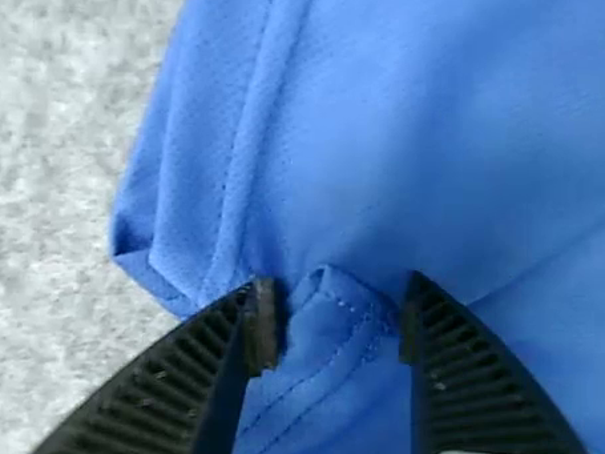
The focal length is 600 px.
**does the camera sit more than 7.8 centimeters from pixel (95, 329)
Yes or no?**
Yes

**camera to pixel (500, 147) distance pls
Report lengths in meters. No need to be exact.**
Roughly 0.11 meters.

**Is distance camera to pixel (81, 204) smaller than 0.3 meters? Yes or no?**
Yes

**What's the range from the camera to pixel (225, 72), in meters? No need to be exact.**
It's roughly 0.10 meters from the lens.

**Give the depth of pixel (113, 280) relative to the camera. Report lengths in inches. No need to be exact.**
Pixel (113, 280) sits about 5 inches away.

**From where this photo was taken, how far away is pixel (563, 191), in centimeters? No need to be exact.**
Somewhere near 11 centimeters.

